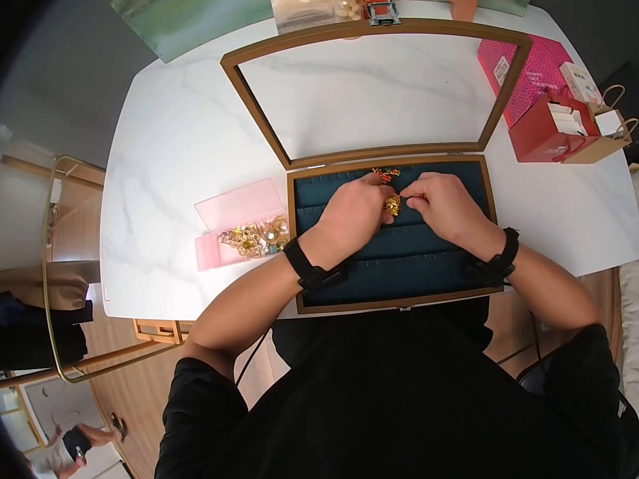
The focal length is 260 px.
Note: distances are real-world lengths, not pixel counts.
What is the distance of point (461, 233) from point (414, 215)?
0.111 meters

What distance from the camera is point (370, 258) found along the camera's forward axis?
16.27 inches

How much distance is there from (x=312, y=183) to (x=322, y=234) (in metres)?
0.144

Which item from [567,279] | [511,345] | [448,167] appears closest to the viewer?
[567,279]

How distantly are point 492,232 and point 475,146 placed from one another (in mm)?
188

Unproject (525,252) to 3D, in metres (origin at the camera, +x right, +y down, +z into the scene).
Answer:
(0.267, 0.014, 0.264)

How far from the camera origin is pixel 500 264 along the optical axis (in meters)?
0.278

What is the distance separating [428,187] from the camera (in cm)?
33.2

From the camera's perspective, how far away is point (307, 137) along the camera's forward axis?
490 mm

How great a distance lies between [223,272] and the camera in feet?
1.630

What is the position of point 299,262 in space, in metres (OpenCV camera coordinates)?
(-0.025, 0.029, 0.329)

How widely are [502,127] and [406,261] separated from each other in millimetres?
349

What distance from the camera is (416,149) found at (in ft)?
1.314

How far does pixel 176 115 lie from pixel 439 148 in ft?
2.206

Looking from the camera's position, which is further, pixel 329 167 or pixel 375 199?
pixel 329 167

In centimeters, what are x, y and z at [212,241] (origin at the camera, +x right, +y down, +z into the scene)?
(-21.8, 0.2, 50.2)

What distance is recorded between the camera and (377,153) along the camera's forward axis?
0.415 meters

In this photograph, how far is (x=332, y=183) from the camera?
445 millimetres

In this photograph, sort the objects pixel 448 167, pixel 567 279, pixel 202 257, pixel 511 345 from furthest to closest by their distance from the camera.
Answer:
pixel 511 345
pixel 202 257
pixel 448 167
pixel 567 279

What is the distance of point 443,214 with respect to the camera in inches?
12.39

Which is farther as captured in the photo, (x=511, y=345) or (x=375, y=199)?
(x=511, y=345)

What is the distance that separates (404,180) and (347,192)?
0.132 m

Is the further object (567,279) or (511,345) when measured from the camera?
(511,345)
